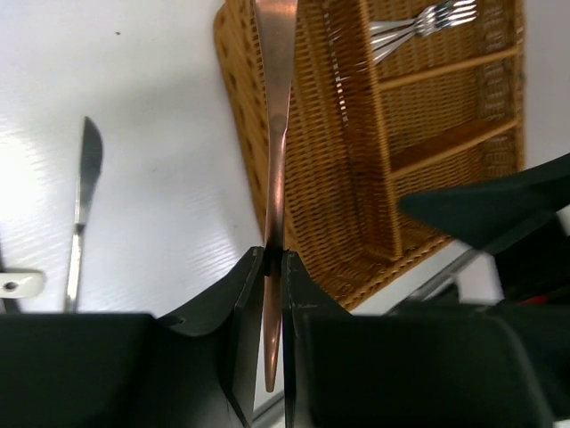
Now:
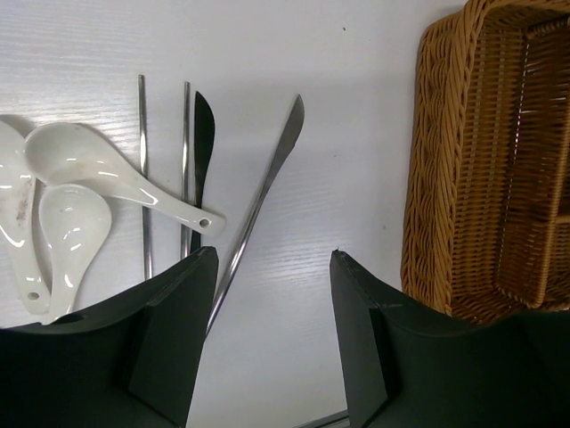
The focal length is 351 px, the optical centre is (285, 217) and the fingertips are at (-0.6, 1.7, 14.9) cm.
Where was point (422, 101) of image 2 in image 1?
[230, 91]
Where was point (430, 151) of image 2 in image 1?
[253, 140]
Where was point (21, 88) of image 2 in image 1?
out of view
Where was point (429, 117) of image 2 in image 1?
[241, 107]
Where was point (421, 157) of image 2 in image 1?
[246, 149]
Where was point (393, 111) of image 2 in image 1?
[206, 108]
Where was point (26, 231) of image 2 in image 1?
out of view
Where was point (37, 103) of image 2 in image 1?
out of view
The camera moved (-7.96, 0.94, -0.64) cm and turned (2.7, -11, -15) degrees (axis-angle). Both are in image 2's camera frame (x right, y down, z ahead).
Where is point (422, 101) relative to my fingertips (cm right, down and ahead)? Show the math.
In image 1: (230, 91)
Lens distortion: small
With the camera's turn undone = (230, 91) rotated by (-2.7, 11, 15) degrees = (329, 109)
Shift in x = 329 - 422 = -93 px
Pixels from centre = 329 - 285 = 44 px
Depth = (focal length × move right - pixels from centre × move ahead) / shift = (351 × (-7.96) - 44 × (-0.64)) / (-93) = (-2793.96 - (-28.16)) / (-93) = -2765.8 / (-93) = 29.7 cm
Right of the camera = (x - centre x) × depth / focal length = (422 - 285) × 29.7 / 351 = 11.6 cm
Down from the camera = (y - centre y) × depth / focal length = (101 - 217) × 29.7 / 351 = -9.8 cm
Offset = (right, down, depth) - fingertips = (11.6, -9.8, 29.7) - (-0.6, 1.7, 14.9) = (12.2, -11.5, 14.8) cm
If I closed now, would that point be between the fingertips? no
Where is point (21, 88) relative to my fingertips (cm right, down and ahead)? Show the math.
In image 1: out of view, so can't triangulate
Depth by eye ≈ 21.5 cm
Right of the camera ≈ -16.4 cm
Down from the camera ≈ -8.0 cm
Offset = (right, down, depth) - fingertips = (-16.4, -8.0, 21.5) - (-0.6, 1.7, 14.9) = (-15.8, -9.7, 6.6) cm
If I closed now, would that point be between the fingertips? no
